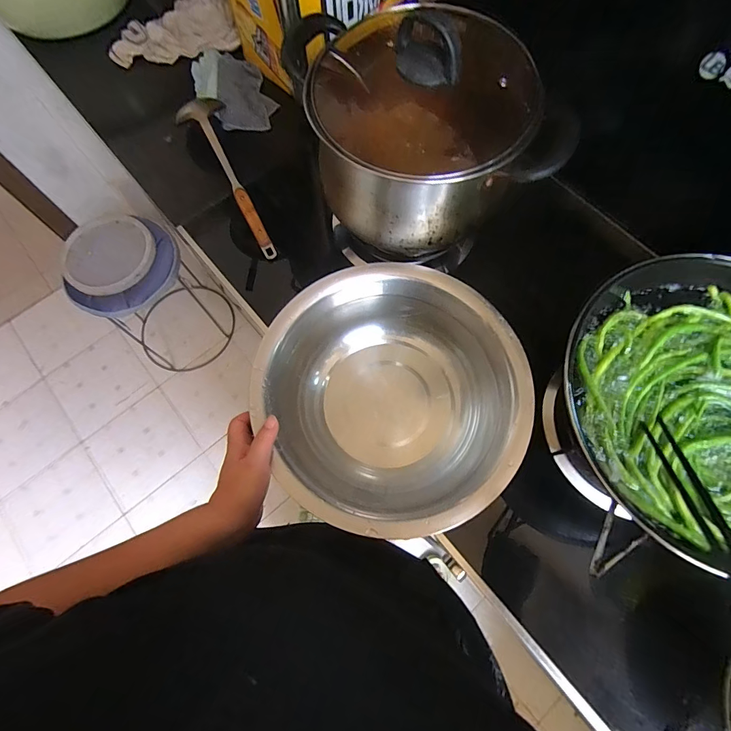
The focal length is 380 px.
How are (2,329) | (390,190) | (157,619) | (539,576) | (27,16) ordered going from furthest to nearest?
(2,329)
(27,16)
(539,576)
(390,190)
(157,619)

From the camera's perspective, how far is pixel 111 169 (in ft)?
4.448

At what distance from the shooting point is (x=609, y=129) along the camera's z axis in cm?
61.3

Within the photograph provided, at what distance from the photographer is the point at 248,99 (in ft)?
2.239

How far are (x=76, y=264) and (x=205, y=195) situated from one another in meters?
0.633

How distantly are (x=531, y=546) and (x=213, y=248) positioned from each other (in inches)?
61.05

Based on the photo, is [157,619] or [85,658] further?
[157,619]

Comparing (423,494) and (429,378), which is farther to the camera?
(429,378)

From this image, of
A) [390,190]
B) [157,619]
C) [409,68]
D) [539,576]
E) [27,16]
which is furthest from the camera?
[27,16]

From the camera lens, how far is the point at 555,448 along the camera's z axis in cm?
48.7

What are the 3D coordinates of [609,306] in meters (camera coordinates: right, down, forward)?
(0.275, -0.067, 0.432)

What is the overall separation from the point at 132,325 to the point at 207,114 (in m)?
1.010

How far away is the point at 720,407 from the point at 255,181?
4.053 ft

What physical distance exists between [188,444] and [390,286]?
44.80 inches

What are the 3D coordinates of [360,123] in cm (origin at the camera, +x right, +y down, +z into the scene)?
(-0.7, -32.6, 51.7)

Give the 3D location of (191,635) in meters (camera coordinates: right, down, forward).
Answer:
(-0.154, 0.239, 0.339)

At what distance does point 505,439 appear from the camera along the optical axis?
41.4 cm

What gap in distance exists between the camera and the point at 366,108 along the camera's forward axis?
50.9 centimetres

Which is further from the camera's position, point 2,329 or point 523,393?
point 2,329

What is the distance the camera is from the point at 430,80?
38.8 centimetres

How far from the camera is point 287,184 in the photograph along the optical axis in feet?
4.180

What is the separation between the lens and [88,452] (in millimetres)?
1301

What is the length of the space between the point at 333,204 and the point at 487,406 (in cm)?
31.7
